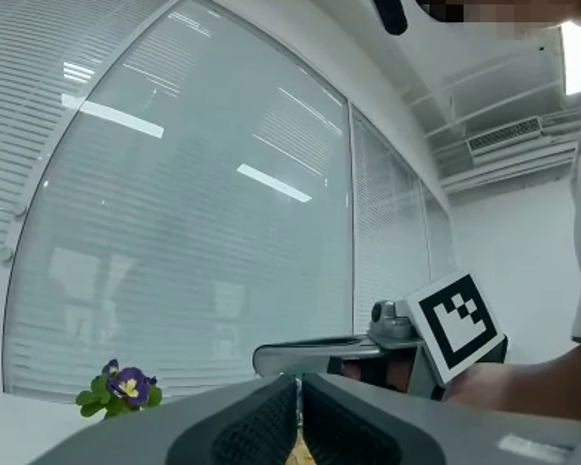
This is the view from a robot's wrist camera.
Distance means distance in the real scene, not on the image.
If I drew a straight line from the spot at pixel (128, 285) to the spot at pixel (369, 195), how long would it be? Reply in plain English.
The spot at pixel (128, 285) and the spot at pixel (369, 195) sit about 114 cm from each other.
Between the spot at pixel (348, 287) and the spot at pixel (241, 309), which is further from where the shot was taken? Reply in plain English.
From the camera's viewpoint, the farther of the spot at pixel (241, 309) and the spot at pixel (348, 287) is the spot at pixel (348, 287).
How much farther off is the spot at pixel (338, 187) than the spot at pixel (242, 199)? Reply in plain English.
Behind the spot at pixel (242, 199), at a greater camera distance, sits the spot at pixel (338, 187), by 32 cm.
